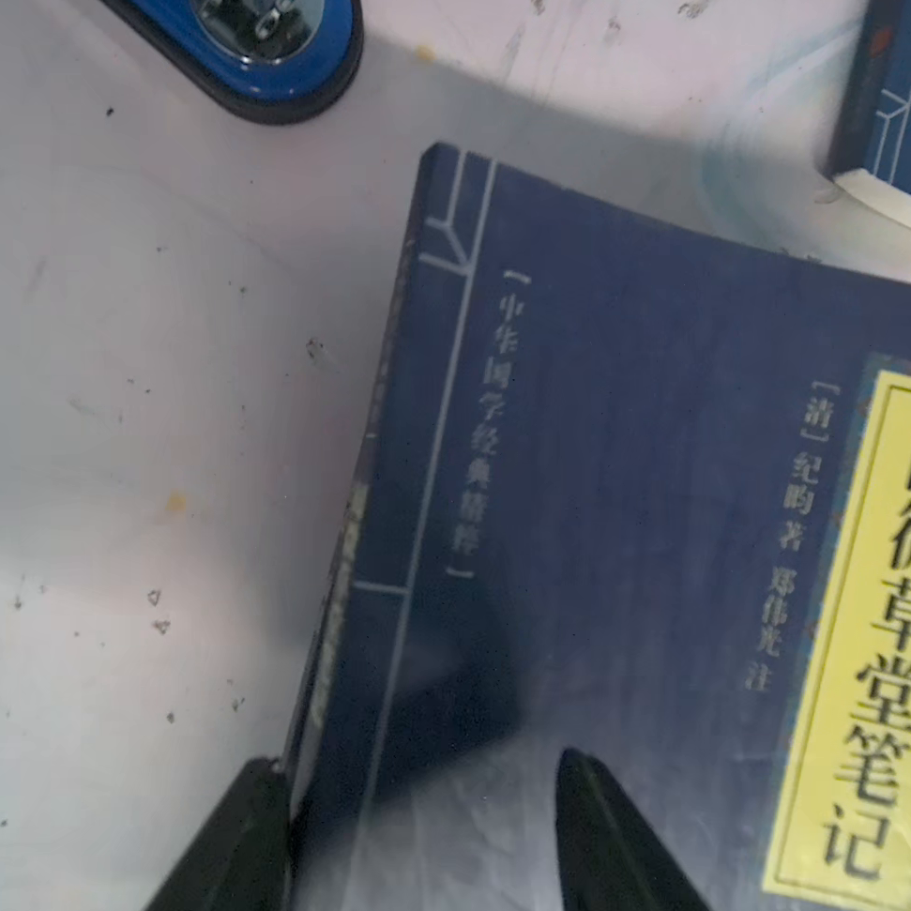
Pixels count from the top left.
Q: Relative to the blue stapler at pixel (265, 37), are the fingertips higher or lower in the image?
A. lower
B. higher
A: A
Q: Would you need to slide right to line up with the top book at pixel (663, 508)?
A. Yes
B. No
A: A
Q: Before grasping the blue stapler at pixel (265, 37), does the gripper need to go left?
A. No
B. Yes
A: B
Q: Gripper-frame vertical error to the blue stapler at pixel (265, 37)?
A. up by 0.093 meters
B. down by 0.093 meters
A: A
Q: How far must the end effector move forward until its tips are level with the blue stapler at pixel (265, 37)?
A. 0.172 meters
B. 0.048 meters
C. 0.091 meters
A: C
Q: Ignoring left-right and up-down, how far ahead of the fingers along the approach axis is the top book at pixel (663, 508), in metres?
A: 0.018 meters
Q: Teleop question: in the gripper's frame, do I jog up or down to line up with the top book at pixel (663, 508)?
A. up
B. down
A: A
